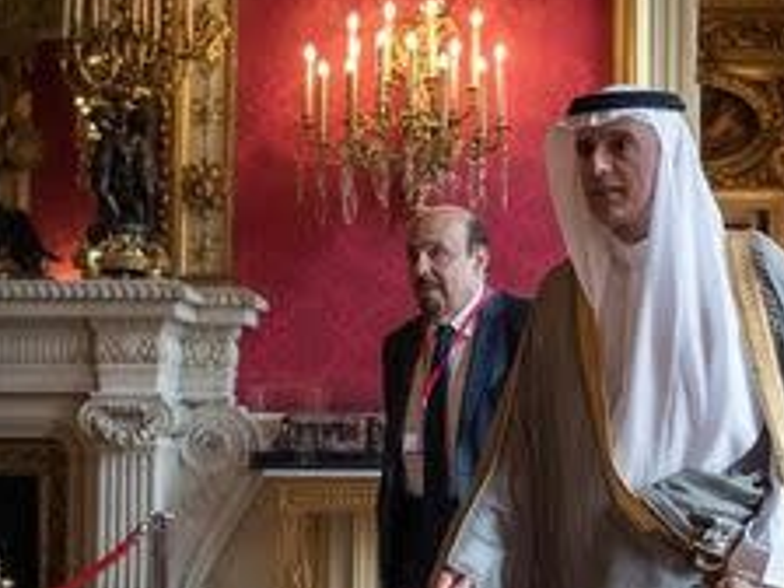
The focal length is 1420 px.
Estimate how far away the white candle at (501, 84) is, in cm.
549.6
